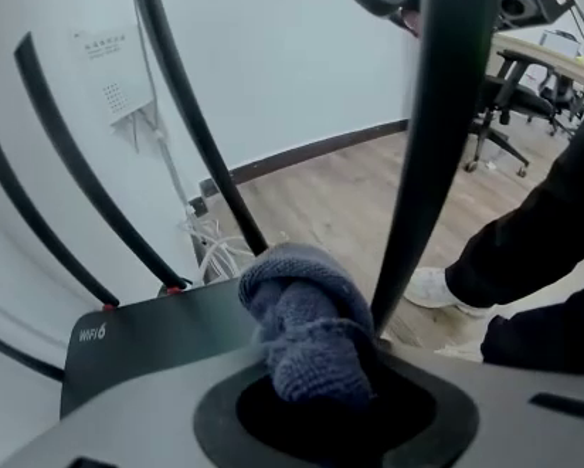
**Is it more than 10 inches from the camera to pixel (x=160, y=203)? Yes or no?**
yes

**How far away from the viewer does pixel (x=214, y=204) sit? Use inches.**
38.6 inches

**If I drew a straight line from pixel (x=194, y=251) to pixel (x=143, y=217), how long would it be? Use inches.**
11.3 inches

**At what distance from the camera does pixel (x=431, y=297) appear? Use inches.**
19.7 inches

